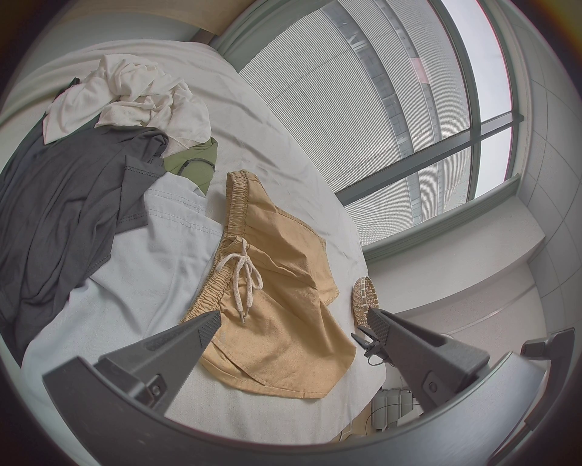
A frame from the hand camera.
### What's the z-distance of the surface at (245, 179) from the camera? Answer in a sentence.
That's 27.9 centimetres.

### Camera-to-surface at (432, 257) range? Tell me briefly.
Somewhere near 154.4 centimetres.

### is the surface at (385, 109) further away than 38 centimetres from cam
Yes

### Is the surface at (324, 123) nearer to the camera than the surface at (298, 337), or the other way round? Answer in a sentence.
The surface at (298, 337) is closer to the camera.

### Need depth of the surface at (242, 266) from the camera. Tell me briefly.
22.7 centimetres.

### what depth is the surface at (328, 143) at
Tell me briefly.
Somewhere near 114.1 centimetres.

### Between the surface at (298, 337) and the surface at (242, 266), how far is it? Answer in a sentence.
It comes to 21.9 centimetres.

